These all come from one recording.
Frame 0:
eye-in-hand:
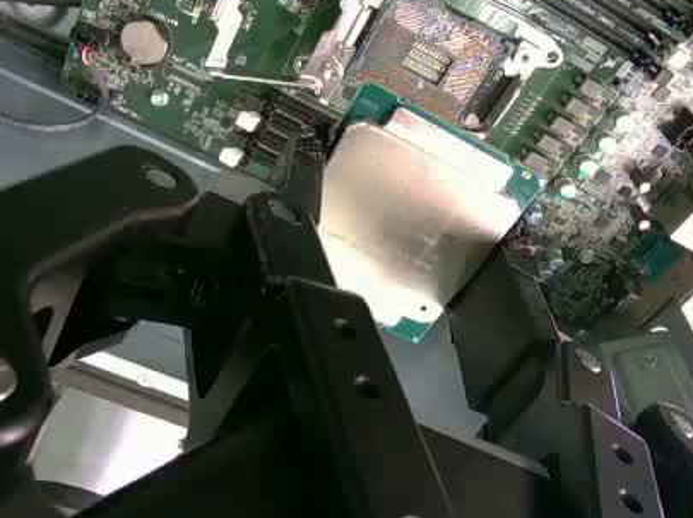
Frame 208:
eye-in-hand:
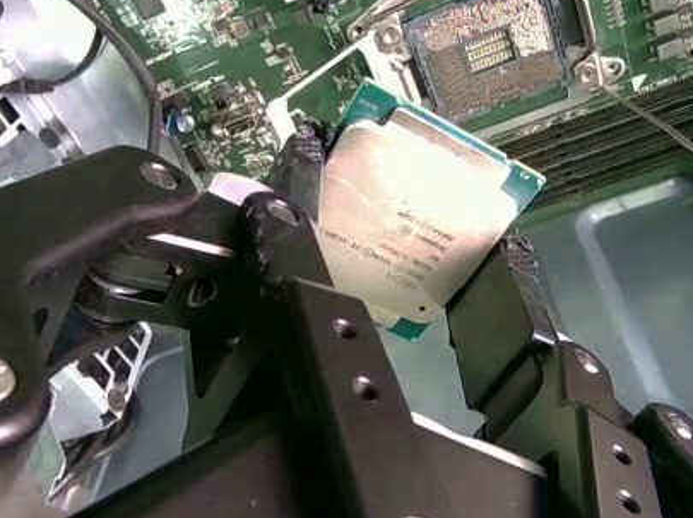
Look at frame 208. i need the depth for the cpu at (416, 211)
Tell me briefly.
Roughly 14.5 cm from the viewpoint.
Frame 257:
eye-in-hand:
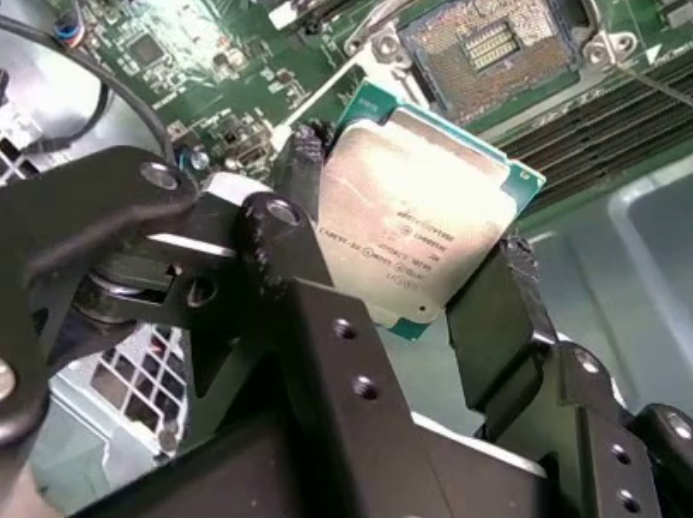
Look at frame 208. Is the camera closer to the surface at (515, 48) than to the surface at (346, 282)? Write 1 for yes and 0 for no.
0
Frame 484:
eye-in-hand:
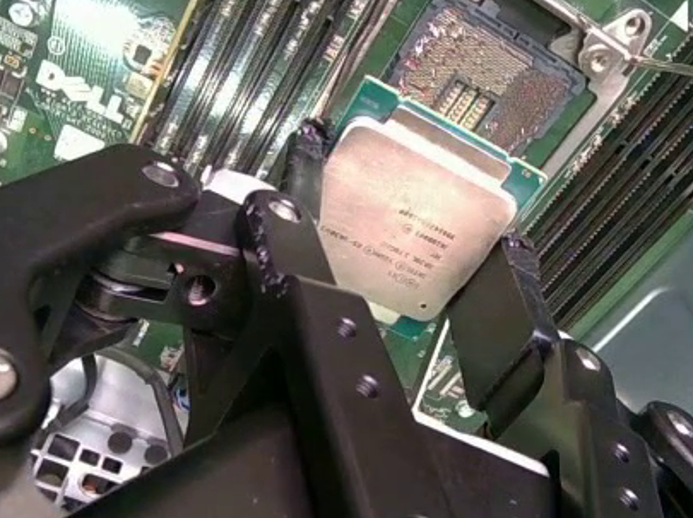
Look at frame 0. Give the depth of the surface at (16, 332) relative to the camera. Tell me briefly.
About 6.9 cm.
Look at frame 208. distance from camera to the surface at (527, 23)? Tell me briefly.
27.2 cm, roughly.
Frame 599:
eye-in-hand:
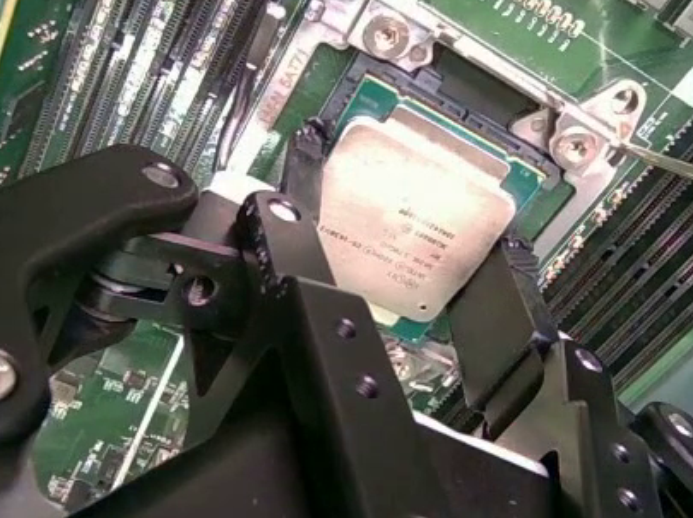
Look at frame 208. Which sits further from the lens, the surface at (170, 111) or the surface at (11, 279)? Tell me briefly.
Probably the surface at (170, 111).
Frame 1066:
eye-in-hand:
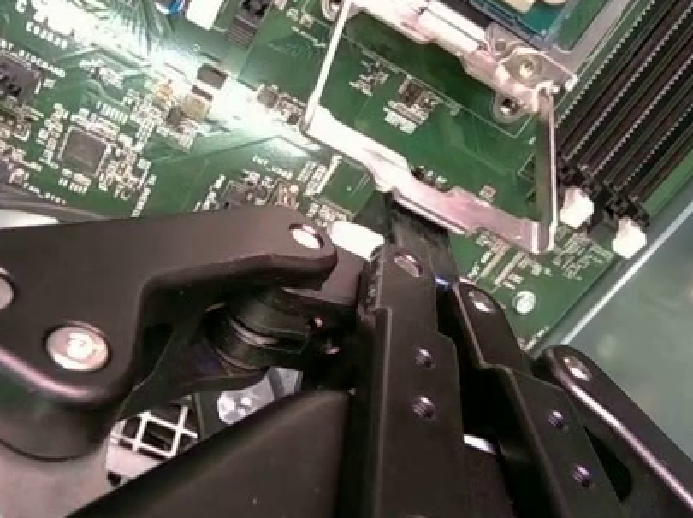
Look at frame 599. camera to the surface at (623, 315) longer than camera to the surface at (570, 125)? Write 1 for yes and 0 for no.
1
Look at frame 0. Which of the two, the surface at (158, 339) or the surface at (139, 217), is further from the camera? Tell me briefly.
Probably the surface at (158, 339).
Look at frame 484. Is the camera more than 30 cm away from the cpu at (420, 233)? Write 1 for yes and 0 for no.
0
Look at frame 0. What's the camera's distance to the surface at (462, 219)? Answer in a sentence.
The camera is 14.6 cm from the surface at (462, 219).
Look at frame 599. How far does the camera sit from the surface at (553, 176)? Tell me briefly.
Close to 14.7 cm.
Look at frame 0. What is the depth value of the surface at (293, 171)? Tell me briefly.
Depth: 13.6 cm.
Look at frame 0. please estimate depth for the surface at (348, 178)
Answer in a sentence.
It's roughly 14.3 cm from the lens.
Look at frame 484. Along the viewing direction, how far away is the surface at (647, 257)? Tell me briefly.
22.8 cm.
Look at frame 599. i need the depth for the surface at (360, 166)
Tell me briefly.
About 14.0 cm from the camera.
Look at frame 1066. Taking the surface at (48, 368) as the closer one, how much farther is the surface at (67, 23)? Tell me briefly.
About 11.4 cm.
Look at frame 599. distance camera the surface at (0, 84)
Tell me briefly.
11.1 cm from the camera.
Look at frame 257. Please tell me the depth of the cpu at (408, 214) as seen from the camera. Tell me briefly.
Estimated at 14.4 cm.
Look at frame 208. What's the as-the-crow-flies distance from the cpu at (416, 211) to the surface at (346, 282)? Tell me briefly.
About 2.4 cm.
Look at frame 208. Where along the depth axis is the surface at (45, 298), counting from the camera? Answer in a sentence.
That's 8.4 cm.
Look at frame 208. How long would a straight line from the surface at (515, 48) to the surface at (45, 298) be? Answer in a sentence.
I'd say 24.1 cm.
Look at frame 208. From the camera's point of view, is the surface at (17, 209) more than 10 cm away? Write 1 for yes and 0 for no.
0
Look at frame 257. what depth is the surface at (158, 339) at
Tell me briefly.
Roughly 34.4 cm.
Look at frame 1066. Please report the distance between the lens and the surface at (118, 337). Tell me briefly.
Somewhere near 7.5 cm.
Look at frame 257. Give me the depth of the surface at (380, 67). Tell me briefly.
About 27.2 cm from the camera.
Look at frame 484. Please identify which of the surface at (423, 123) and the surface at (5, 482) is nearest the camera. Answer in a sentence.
Pretty sure it's the surface at (5, 482).
